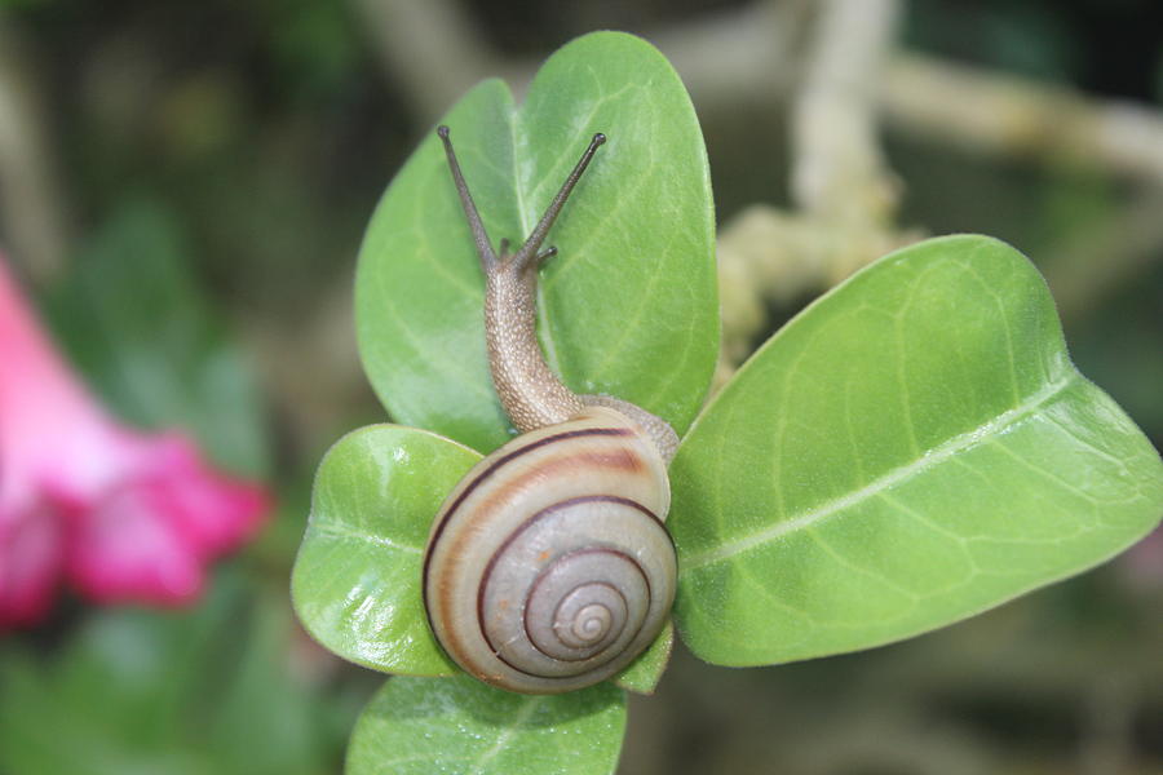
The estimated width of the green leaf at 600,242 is 3 cm.
